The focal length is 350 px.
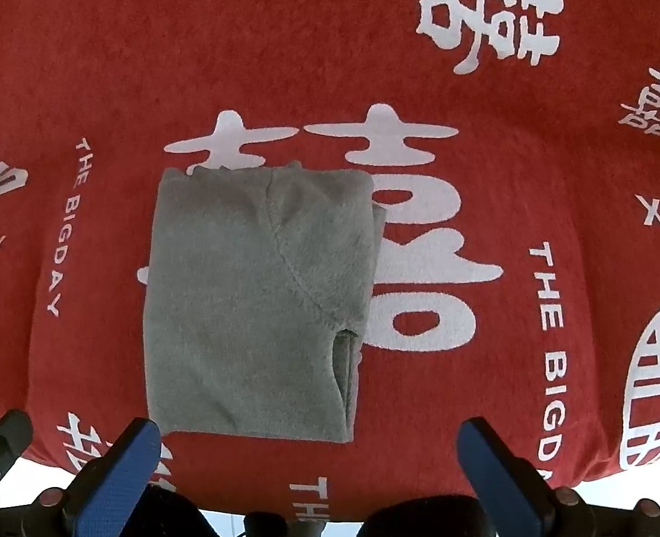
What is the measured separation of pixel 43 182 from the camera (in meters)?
0.484

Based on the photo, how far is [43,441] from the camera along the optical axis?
36.8 centimetres

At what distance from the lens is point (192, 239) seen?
1.102 feet

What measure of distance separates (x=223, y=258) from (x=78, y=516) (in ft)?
0.930

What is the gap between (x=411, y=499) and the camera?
1.009 ft

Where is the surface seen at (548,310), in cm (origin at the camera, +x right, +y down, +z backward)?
(25.2, 3.9, -34.9)

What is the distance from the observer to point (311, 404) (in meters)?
0.291

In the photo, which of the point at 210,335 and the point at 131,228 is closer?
the point at 210,335

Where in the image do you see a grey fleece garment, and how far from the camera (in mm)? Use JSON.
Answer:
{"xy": [252, 307], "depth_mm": 311}

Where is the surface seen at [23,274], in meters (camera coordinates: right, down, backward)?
(-0.511, -0.012, -0.432)

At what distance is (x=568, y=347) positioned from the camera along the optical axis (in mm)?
340

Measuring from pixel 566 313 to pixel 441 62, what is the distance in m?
0.332

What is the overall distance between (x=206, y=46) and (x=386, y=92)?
0.752ft

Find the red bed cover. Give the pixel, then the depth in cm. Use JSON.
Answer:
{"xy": [431, 100], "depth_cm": 41.9}

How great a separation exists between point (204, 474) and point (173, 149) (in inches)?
16.92

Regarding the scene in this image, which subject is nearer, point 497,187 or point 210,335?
point 210,335

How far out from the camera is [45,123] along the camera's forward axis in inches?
15.42

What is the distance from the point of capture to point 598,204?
391mm
